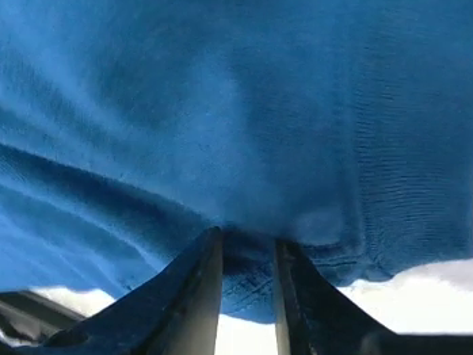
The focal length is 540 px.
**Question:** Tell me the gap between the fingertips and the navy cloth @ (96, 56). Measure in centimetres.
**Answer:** The navy cloth is 6.4 centimeters away.

